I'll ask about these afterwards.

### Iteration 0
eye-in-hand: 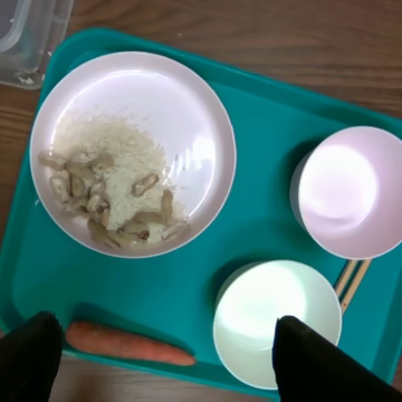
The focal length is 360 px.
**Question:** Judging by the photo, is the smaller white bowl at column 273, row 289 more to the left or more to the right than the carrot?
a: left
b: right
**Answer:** b


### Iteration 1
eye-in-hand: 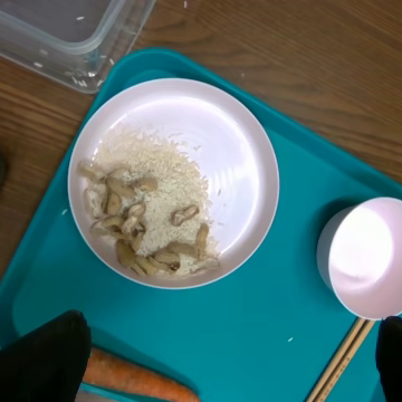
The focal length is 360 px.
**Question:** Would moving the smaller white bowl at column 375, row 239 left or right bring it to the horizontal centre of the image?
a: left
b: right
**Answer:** a

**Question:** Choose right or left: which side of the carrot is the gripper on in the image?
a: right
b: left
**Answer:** a

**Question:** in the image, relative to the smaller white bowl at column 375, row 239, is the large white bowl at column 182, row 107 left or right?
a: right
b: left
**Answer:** b

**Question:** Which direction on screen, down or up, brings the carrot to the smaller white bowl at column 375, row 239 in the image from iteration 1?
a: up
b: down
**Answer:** a


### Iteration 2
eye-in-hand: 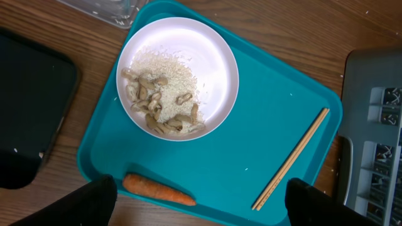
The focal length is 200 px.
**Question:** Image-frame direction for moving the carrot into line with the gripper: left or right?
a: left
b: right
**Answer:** b

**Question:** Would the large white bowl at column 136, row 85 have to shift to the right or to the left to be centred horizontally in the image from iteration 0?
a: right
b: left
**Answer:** a

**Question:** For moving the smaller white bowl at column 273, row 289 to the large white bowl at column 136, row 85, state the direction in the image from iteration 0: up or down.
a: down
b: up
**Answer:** b

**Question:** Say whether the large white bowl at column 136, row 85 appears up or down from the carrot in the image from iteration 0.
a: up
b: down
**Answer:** a

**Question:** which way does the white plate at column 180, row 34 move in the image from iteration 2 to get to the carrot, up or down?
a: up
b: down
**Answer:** b

